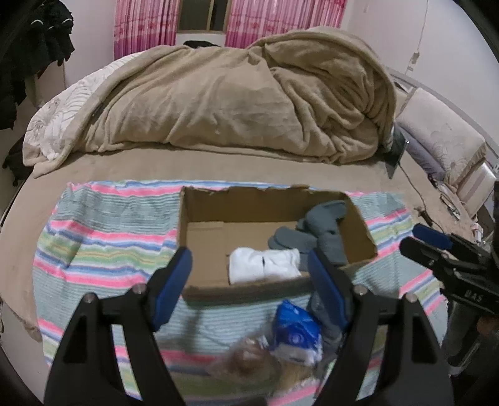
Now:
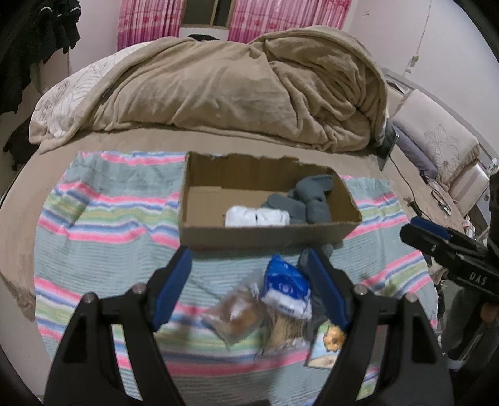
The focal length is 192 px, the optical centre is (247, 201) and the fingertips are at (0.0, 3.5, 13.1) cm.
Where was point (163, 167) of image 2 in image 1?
[158, 199]
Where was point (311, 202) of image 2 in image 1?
[323, 235]
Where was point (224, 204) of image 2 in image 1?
[228, 242]
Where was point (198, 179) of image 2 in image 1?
[196, 215]
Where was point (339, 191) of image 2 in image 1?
[353, 220]
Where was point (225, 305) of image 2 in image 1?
[233, 357]
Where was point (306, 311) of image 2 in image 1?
[317, 356]
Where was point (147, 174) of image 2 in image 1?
[141, 207]
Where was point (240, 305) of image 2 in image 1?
[248, 355]
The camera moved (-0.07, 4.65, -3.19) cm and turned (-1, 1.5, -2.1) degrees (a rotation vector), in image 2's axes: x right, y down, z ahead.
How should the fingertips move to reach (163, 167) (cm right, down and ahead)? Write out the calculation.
Match in image 1: (158, 199)
Lens distortion: too large to triangulate
Depth: about 31.5 cm
Right of the camera: about -15.0 cm
Down from the camera: about -6.1 cm
Offset = (right, down, depth) - fingertips = (-15.0, -6.1, 31.5) - (0.0, 3.5, 13.1) = (-15.0, -9.6, 18.4) cm
Between the fingers? no
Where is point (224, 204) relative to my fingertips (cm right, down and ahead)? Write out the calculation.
Match in image 1: (228, 242)
Lens distortion: small
With the camera's turn undone = (228, 242) rotated by (1, -1.5, 2.1) degrees = (222, 238)
Parallax in y = 238 - 204 = 34 px
Pixels from centre = 238 - 201 = 37 px
Depth = (focal length * move down - pixels from centre * move ahead) / parallax = (192 * 4.65 - 37 * (-3.19)) / 34 = (892.8 - (-118.03)) / 34 = 1010.83 / 34 = 29.7 cm
Right of the camera = (x - centre x) * depth / focal length = (224 - 247) * 29.7 / 192 = -3.6 cm
Down from the camera = (y - centre y) * depth / focal length = (204 - 201) * 29.7 / 192 = 0.5 cm
Offset = (right, down, depth) - fingertips = (-3.6, 0.5, 29.7) - (0.0, 3.5, 13.1) = (-3.6, -3.0, 16.6) cm
Between the fingers? no
